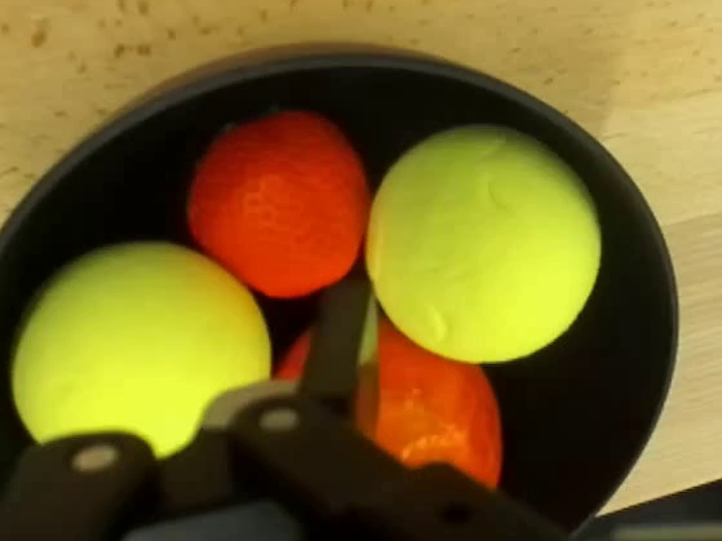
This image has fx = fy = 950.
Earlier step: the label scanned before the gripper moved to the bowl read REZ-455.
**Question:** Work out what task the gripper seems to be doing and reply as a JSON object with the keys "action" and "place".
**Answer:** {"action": "picking up or placing a round item", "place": "black bowl"}

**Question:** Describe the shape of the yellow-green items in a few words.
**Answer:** Round, like balls

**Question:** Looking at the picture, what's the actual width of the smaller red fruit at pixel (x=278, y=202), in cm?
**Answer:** 4.4

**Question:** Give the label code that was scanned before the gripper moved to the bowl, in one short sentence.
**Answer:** The scanned label code was REZ-455.

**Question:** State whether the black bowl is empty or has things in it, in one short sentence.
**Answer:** The black bowl has several round items in it.

